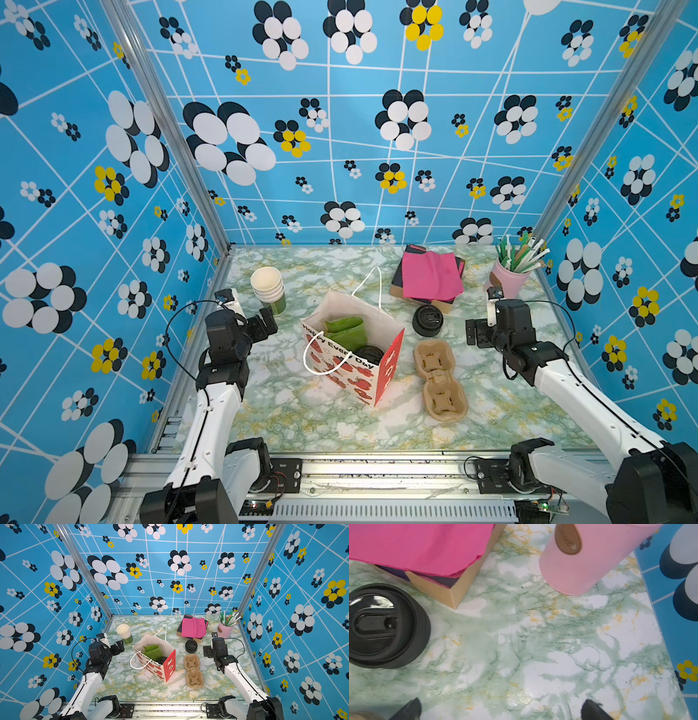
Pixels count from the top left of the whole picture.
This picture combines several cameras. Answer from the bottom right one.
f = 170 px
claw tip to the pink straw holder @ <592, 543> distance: 19.4cm
